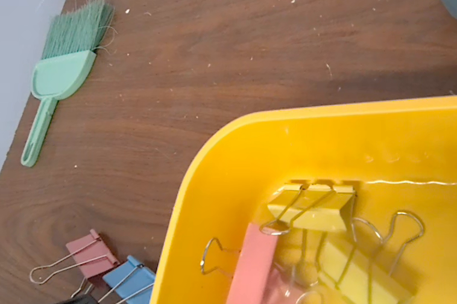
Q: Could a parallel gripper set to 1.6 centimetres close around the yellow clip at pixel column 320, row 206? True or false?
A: False
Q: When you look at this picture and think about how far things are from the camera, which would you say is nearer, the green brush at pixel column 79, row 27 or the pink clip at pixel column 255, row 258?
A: pink clip
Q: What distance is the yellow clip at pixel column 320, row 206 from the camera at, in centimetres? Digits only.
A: 24.6
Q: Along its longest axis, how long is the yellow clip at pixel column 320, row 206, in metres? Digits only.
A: 0.056
